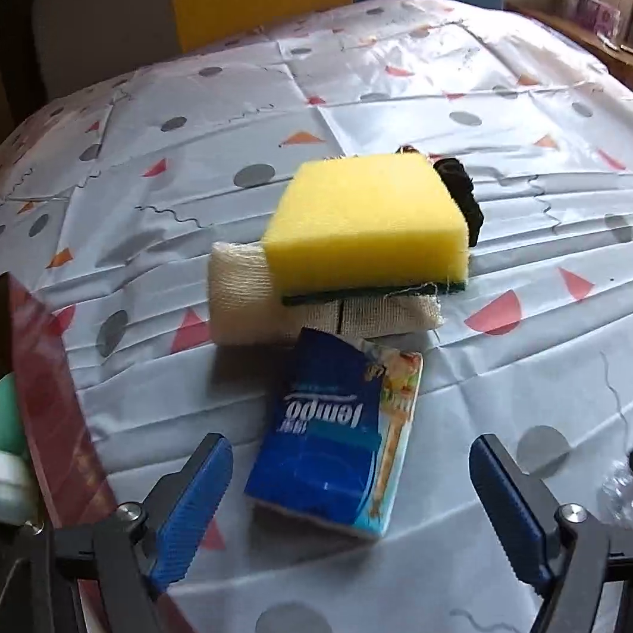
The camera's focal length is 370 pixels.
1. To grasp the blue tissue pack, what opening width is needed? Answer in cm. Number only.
5.0
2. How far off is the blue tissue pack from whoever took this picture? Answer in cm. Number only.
12.3
